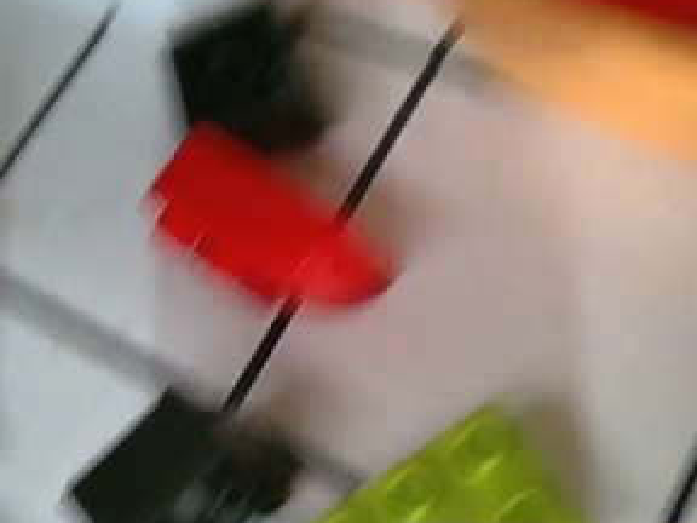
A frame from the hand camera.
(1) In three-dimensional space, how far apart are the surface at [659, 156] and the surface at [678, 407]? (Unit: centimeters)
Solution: 5.8 centimeters.
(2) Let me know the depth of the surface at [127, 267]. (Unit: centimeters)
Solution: 25.1 centimeters.
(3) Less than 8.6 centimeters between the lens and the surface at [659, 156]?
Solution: No.
